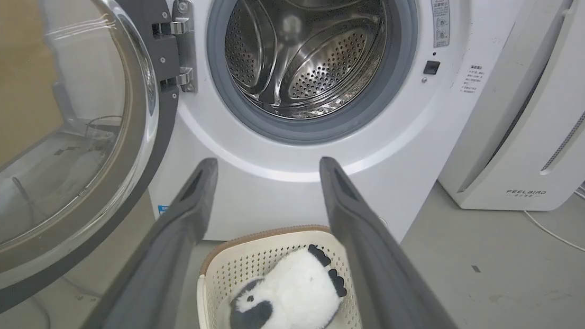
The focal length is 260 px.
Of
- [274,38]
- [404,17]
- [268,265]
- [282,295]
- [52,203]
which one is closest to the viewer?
[52,203]

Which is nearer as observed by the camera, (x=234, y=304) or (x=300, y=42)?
(x=234, y=304)

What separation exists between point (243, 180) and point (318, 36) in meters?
0.482

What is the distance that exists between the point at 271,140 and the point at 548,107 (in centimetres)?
71.1

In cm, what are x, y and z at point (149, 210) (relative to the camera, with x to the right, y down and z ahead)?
(-41.4, 13.5, 72.1)

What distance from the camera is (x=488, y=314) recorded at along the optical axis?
0.614 metres

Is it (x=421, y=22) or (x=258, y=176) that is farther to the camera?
(x=258, y=176)

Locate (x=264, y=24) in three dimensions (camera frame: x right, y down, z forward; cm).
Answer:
(-7.9, -39.5, 70.1)

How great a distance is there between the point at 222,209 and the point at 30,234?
35.0 cm

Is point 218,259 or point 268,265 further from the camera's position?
point 268,265

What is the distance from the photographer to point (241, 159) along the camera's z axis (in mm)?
517

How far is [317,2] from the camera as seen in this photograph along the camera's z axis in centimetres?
66.4

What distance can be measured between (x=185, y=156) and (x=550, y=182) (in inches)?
42.25

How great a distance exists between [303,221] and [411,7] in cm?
46.3

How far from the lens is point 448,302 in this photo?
620mm

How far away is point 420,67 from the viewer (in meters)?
0.444

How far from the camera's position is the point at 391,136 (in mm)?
517

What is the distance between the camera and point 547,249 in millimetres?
795

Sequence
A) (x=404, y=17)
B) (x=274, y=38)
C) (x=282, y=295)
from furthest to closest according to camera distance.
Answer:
(x=274, y=38) → (x=282, y=295) → (x=404, y=17)

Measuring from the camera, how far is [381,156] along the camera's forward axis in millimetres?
531

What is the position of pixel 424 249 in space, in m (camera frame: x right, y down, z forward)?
(0.365, 0.237, 0.753)

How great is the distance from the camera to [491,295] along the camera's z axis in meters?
0.658

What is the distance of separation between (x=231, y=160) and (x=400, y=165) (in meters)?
0.340
